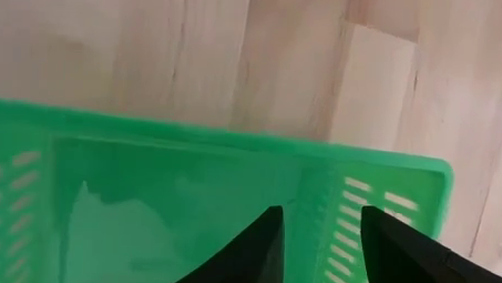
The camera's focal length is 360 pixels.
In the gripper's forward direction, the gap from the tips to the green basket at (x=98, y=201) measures 0.9 inches.
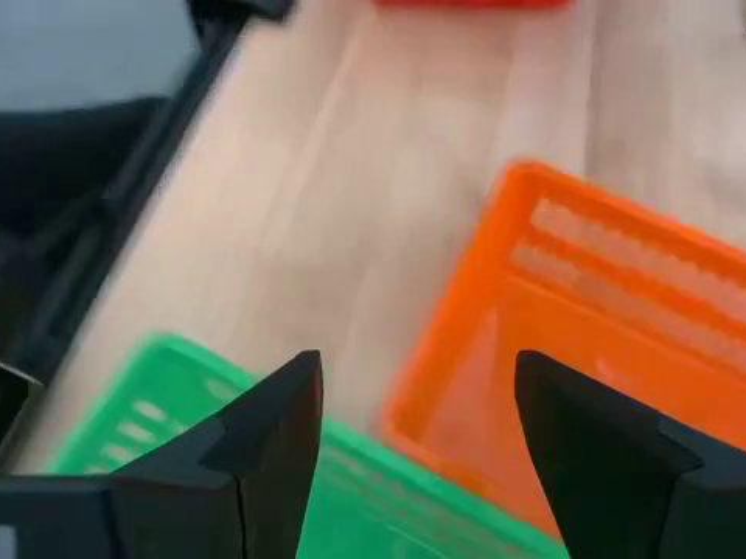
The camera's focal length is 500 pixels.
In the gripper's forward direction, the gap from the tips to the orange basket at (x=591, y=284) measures 4.4 inches.
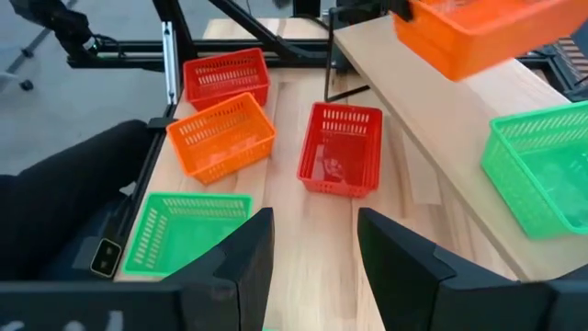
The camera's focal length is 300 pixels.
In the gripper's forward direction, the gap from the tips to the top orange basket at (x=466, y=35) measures 6.2 inches.
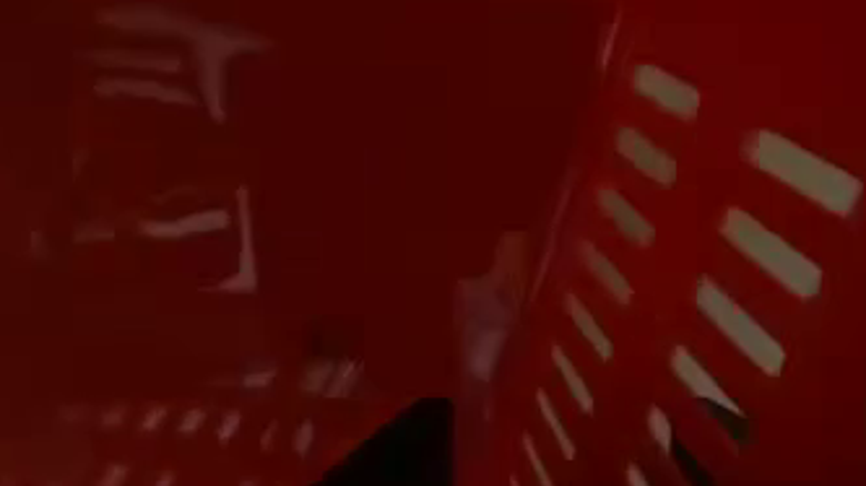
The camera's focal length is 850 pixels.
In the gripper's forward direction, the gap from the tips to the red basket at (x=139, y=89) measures 1.1 inches.
